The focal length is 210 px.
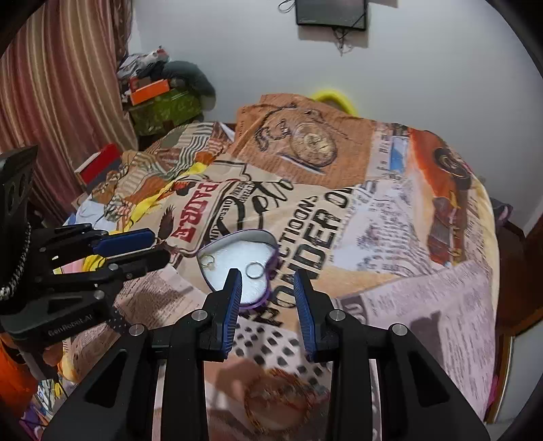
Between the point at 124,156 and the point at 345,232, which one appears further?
the point at 124,156

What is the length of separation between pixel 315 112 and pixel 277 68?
0.879m

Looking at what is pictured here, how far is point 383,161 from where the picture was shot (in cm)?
50.9

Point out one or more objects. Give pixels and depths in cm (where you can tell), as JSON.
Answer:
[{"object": "purple heart-shaped jewelry box", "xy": [237, 261], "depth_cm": 25.3}, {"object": "silver ring", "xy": [254, 270]}, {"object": "printed bedspread", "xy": [389, 237], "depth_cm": 25.7}, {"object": "orange box", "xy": [150, 92], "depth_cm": 105.9}, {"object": "striped curtain", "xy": [61, 84]}]

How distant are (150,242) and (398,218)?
1.118ft

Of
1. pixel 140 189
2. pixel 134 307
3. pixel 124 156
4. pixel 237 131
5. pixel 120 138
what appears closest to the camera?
pixel 134 307

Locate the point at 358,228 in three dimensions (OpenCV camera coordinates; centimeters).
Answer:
(13.8, 0.6, 28.7)

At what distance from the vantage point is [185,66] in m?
1.093

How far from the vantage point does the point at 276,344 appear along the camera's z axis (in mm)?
171

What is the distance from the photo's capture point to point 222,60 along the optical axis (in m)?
1.158

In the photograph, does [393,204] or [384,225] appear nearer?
[384,225]

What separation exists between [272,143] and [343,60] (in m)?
0.960

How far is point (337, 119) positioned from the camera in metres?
0.575

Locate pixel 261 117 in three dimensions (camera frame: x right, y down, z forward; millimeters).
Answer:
(-9, -283, 507)

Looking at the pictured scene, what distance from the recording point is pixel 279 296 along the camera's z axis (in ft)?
0.786

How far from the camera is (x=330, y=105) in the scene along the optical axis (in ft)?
3.665

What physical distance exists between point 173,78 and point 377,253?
1589 mm

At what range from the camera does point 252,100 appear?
4.409 feet
